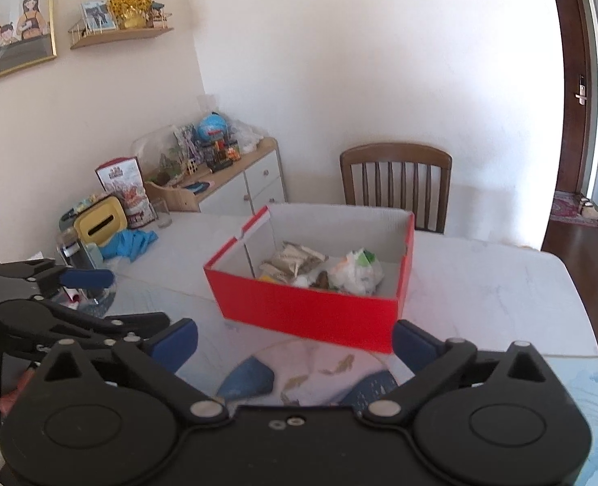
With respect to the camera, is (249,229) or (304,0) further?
(304,0)

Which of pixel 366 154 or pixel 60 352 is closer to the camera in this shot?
pixel 60 352

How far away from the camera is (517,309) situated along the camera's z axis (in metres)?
0.389

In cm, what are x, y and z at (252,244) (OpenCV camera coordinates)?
(-8.5, 0.2, 54.6)

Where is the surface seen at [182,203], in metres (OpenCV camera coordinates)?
(-0.376, -0.131, 0.924)

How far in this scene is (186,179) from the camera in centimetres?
113.2

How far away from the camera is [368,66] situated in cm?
103.4

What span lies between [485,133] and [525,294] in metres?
0.866

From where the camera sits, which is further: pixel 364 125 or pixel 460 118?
pixel 364 125

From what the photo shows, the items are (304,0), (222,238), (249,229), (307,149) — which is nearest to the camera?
(249,229)

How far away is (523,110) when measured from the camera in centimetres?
86.3

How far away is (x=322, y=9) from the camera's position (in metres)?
0.949

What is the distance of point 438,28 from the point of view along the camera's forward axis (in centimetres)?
83.6

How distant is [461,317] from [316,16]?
1193 mm

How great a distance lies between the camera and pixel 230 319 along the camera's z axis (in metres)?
0.488

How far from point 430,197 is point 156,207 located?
3.383 feet

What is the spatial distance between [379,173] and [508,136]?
593mm

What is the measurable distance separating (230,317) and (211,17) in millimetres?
1381

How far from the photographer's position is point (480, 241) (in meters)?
0.556

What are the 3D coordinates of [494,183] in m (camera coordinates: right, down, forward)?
(0.837, -0.262, 1.083)

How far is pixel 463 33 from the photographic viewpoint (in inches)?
31.64

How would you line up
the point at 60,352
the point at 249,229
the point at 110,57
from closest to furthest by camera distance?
the point at 60,352 → the point at 249,229 → the point at 110,57

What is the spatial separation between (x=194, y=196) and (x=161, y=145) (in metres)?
0.330
